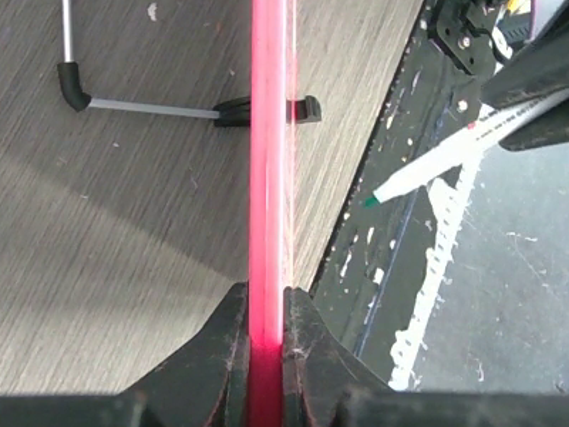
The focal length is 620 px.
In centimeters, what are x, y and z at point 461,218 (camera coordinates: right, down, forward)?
(15.8, 0.4, 55.3)

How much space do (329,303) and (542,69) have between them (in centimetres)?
28.0

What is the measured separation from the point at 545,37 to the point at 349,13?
27.2 centimetres

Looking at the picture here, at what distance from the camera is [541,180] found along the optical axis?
642mm

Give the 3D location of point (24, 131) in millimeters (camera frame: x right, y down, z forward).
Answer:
(-134, -42, 314)

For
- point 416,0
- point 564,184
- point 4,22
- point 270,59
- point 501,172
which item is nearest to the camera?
point 270,59

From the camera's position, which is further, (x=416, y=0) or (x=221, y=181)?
(x=416, y=0)

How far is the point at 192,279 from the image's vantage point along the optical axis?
1.236 ft

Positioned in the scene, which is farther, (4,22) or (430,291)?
(430,291)

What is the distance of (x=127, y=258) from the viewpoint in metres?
0.349

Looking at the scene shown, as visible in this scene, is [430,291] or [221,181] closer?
[221,181]

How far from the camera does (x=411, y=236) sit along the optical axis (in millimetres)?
509

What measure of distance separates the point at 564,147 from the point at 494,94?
51.5cm

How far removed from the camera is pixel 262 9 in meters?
0.105

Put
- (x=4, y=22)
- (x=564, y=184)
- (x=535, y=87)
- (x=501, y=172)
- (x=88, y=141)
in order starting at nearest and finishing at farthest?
(x=535, y=87), (x=4, y=22), (x=88, y=141), (x=501, y=172), (x=564, y=184)

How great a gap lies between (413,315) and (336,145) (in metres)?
0.159

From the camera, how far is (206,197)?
384mm

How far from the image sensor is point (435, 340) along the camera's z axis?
0.528 m

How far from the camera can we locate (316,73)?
444 millimetres

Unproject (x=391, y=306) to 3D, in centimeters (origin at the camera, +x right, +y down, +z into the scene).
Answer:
(8.6, 7.5, 49.3)

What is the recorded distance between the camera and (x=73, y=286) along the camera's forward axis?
0.329 meters

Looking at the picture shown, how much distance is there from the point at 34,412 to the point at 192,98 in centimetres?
35.6

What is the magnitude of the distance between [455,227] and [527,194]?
124mm
